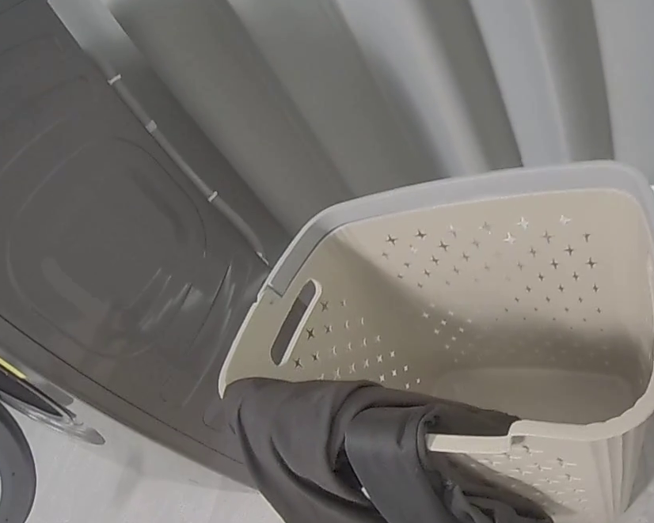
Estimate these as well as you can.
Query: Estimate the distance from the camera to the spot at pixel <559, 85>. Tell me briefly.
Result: Approximately 56.1 cm.
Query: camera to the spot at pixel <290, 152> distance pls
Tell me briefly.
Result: Around 87.8 cm.
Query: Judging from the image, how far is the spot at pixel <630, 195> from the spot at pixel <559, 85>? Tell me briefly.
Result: Roughly 37.7 cm.
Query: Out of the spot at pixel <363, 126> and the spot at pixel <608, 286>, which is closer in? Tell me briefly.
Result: The spot at pixel <608, 286> sits closer.
